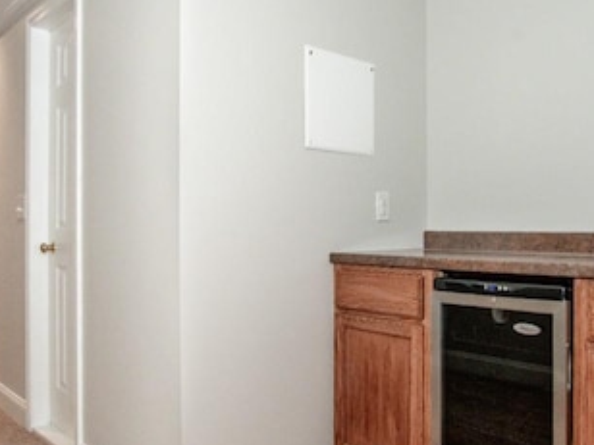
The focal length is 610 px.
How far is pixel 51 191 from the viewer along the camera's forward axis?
313 cm

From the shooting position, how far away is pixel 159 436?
2126 mm

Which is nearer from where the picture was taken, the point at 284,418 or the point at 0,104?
the point at 284,418

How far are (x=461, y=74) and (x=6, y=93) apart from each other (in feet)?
8.22

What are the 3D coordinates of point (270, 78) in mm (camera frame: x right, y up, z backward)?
(-98, 535, -2251)

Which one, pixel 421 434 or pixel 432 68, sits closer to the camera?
pixel 421 434

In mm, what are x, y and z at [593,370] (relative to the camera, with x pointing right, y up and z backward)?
(842, -422, -1785)

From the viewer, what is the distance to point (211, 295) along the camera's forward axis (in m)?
2.08

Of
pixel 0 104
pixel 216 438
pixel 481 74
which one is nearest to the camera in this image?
pixel 216 438

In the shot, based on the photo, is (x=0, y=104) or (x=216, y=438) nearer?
(x=216, y=438)

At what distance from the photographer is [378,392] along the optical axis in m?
2.33

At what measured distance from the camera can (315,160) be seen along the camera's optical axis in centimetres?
242

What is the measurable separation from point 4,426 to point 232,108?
2.28 meters

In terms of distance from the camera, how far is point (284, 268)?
2311 mm

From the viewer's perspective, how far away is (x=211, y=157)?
6.79ft

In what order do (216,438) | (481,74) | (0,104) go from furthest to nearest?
1. (0,104)
2. (481,74)
3. (216,438)

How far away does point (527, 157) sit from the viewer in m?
2.67

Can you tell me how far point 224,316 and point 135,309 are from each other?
14.1 inches

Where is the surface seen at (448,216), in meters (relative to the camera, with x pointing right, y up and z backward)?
(0.71, 0.03, -2.92)

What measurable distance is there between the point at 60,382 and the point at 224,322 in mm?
1401

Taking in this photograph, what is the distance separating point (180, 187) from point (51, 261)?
4.90 ft

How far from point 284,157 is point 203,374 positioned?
0.84m

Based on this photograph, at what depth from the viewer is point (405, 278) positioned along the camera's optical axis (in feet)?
7.31
